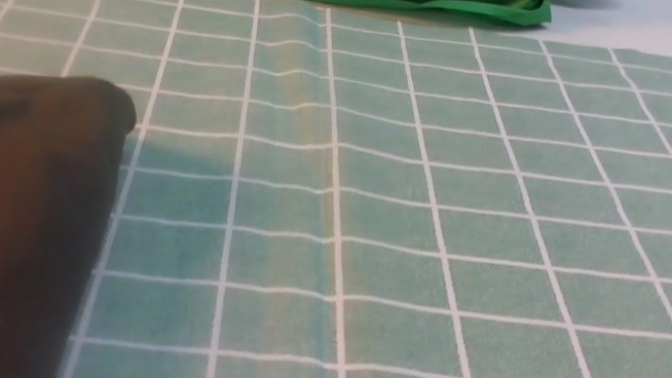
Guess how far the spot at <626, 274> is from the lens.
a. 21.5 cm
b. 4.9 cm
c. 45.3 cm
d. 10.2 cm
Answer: c
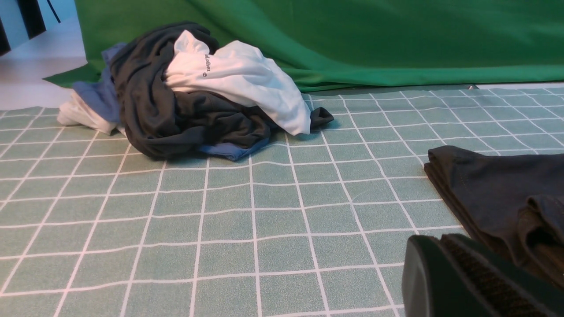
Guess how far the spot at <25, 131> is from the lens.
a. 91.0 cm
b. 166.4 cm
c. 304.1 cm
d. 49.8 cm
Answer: d
